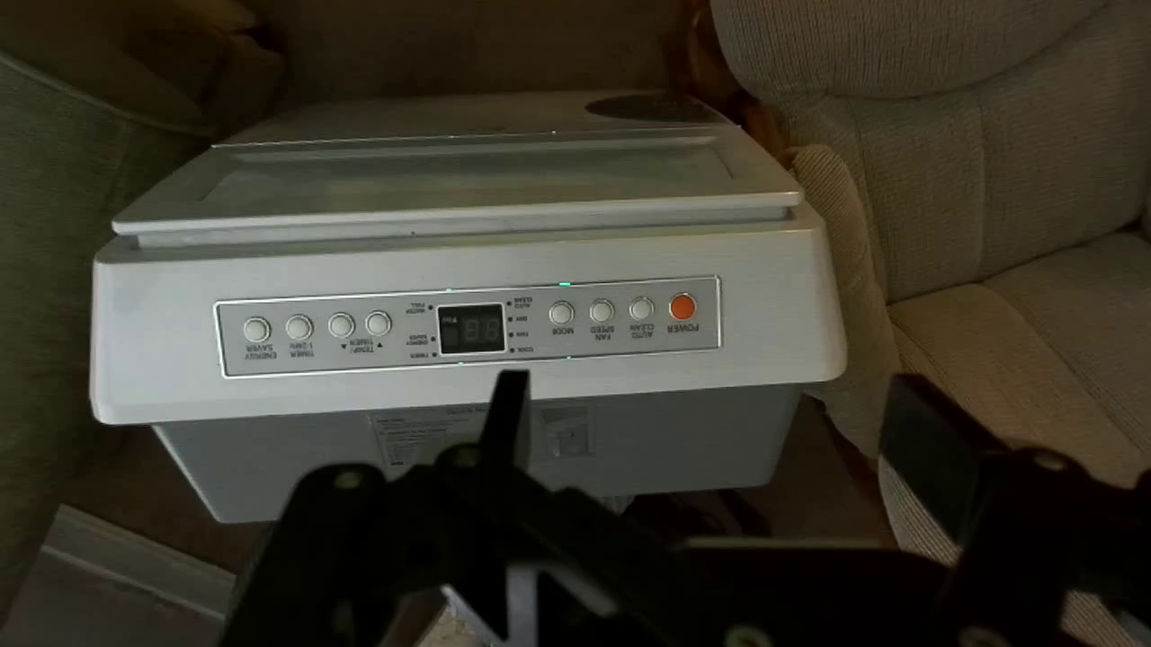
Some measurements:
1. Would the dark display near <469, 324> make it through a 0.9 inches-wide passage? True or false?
False
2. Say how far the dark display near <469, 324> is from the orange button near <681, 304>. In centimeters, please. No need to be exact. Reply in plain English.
The 3D distance between the dark display near <469, 324> and the orange button near <681, 304> comes to 13 centimeters.
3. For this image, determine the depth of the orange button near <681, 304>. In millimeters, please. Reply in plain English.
The estimated depth of the orange button near <681, 304> from the camera is 421 millimeters.
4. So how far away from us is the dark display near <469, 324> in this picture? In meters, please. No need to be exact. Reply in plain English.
The estimated depth of the dark display near <469, 324> from the camera is 0.41 meters.
